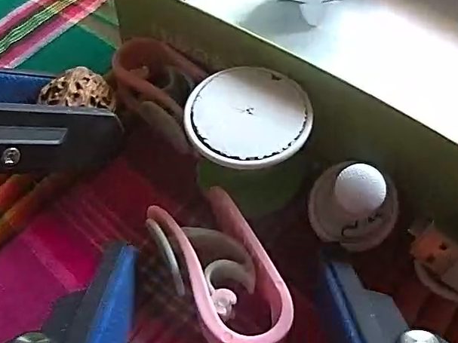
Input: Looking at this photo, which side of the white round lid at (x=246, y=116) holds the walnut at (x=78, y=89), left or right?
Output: Left
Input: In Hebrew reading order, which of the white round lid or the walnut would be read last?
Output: The walnut
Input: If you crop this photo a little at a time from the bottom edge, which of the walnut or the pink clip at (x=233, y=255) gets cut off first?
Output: The pink clip
